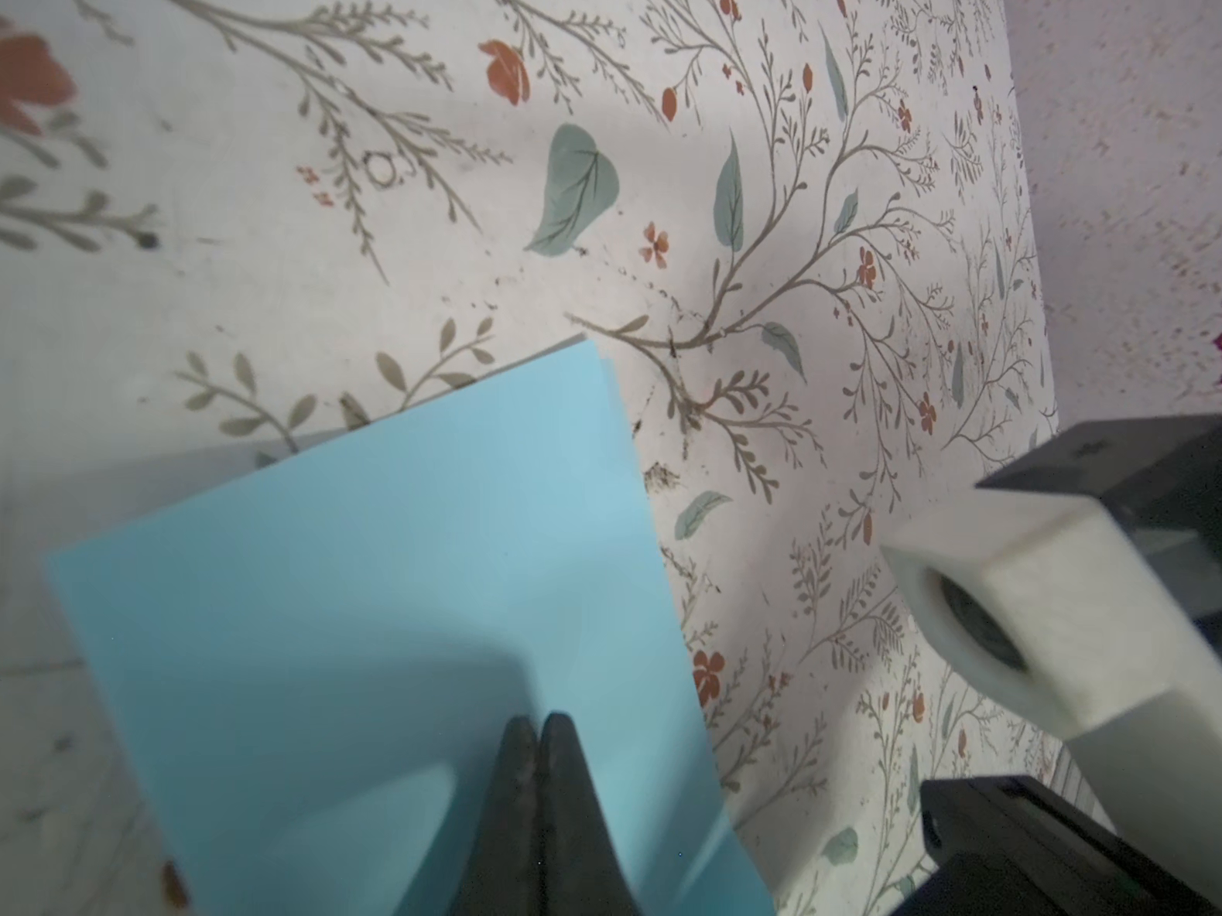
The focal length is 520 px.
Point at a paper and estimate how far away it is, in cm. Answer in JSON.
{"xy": [321, 627], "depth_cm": 7.9}
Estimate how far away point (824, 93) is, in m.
0.19
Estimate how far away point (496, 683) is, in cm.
9.6
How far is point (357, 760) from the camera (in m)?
0.08
